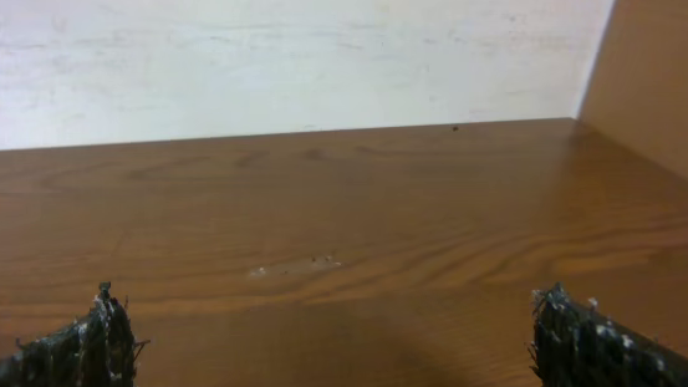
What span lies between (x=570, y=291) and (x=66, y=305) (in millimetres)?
408

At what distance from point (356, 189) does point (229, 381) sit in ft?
0.846

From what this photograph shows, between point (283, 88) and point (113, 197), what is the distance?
26.3 centimetres

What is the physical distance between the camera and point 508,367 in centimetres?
27.3

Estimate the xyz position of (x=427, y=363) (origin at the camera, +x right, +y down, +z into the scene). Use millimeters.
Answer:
(56, 115, 275)

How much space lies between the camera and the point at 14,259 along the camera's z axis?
1.168 ft

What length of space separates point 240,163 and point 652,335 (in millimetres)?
441

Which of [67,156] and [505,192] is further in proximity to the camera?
[67,156]

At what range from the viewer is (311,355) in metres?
0.278

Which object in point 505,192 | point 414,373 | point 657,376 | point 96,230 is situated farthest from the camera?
point 505,192

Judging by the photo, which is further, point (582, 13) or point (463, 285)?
point (582, 13)

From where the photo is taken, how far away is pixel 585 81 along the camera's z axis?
0.651m

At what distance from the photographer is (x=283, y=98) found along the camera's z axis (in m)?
0.578

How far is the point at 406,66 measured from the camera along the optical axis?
0.586 m

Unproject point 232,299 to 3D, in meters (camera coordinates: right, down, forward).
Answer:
(-0.090, 0.085, 0.320)

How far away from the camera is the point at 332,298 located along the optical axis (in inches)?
12.75

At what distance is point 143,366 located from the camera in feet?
0.878

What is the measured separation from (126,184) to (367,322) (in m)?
0.343

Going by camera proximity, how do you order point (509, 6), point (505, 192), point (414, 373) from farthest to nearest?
point (509, 6) → point (505, 192) → point (414, 373)

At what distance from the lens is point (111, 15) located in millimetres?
484

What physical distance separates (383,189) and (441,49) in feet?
0.823

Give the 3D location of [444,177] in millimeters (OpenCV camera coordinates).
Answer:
(121, -19, 494)

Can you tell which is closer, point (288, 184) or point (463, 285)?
point (463, 285)
